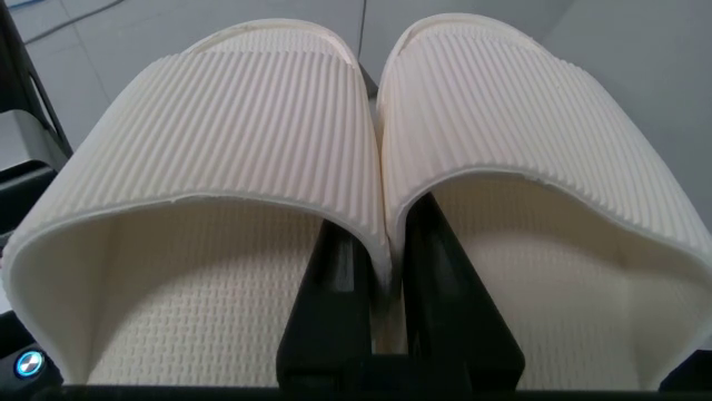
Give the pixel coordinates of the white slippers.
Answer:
(267,133)

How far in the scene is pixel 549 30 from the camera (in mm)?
373
